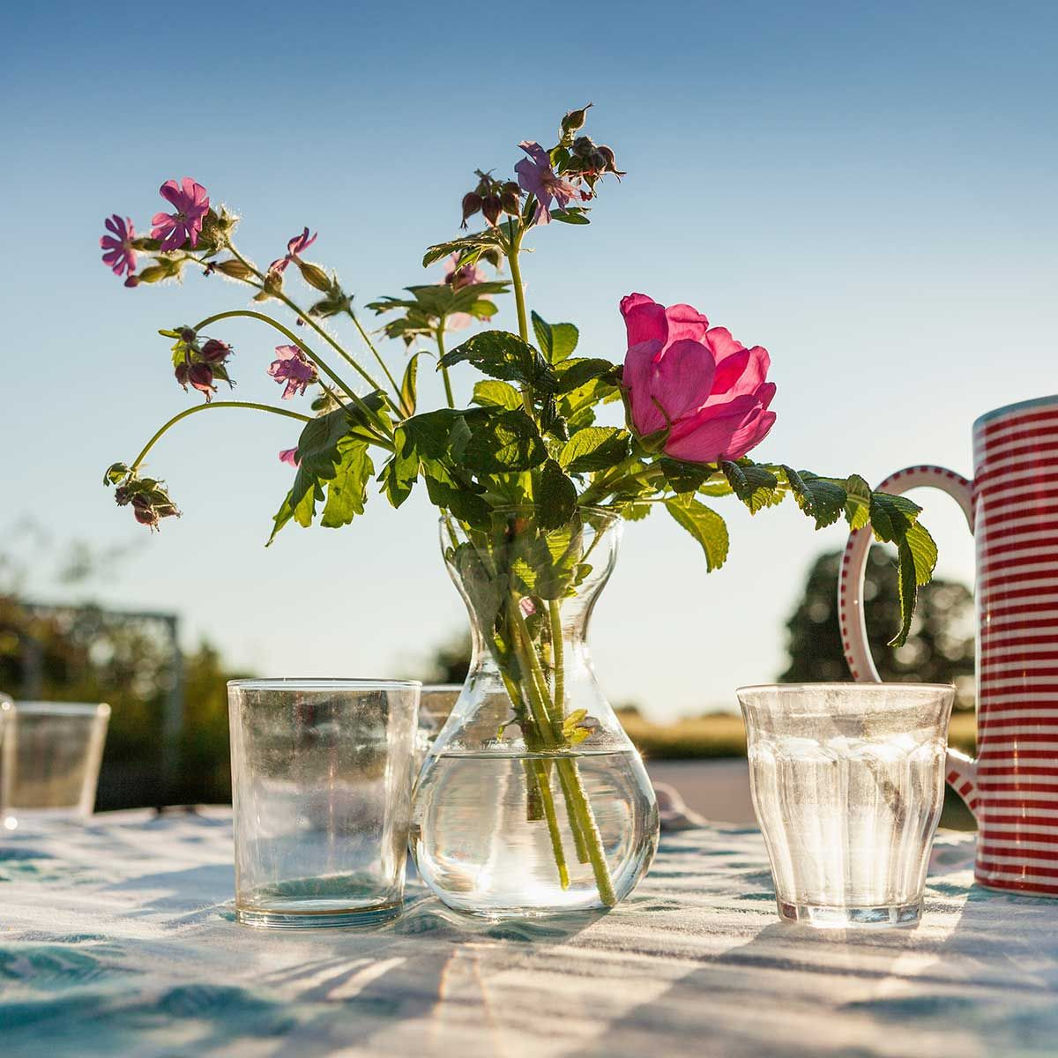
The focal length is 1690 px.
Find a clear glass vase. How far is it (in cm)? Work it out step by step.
Pixel: (532, 733)
Endpoints: (532, 508), (532, 914)
Span in pixels = 914 − 508 = 406 px
Actual span ≈ 14.9 cm
Distance from the camera = focal length × actual span / span in pixels = 1690 × 14.9 / 406 = 62.0 cm
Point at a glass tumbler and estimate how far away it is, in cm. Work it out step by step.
Pixel: (321, 798)
Endpoints: (314, 925), (327, 679)
Span in pixels = √((327 − 314)² + (925 − 679)²) = 246 px
Actual span ≈ 8.8 cm
Distance from the camera = focal length × actual span / span in pixels = 1690 × 8.8 / 246 = 60.5 cm
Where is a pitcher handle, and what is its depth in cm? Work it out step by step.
Pixel: (857, 613)
Endpoints: (889, 476), (974, 813)
Span in pixels = √((974 − 889)² + (813 − 476)²) = 348 px
Actual span ≈ 14.5 cm
Distance from the camera = focal length × actual span / span in pixels = 1690 × 14.5 / 348 = 70.4 cm
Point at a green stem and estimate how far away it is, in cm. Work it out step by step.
Pixel: (566, 769)
Endpoints: (511, 598), (610, 906)
Span in pixels = √((610 − 511)² + (906 − 598)²) = 324 px
Actual span ≈ 11.7 cm
Distance from the camera = focal length × actual span / span in pixels = 1690 × 11.7 / 324 = 61.0 cm
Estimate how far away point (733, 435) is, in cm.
59.9
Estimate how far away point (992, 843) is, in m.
0.69
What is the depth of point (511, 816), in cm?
60.5
